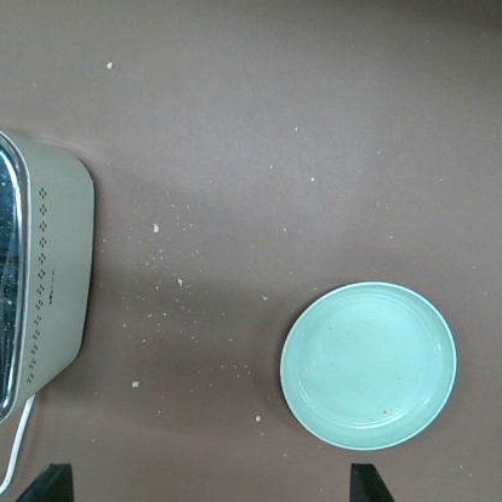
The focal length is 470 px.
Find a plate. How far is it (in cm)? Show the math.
Location: (369, 357)
Opposite edges: (280, 365), (455, 365)
Apparent span = 455 − 280 = 175 px
Physical span ≈ 20.0 cm
Depth = focal length × physical span / apparent span = 470 × 20.0 / 175 = 53.7 cm
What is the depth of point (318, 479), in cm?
57.9
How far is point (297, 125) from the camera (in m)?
0.506
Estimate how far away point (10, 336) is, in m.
0.365
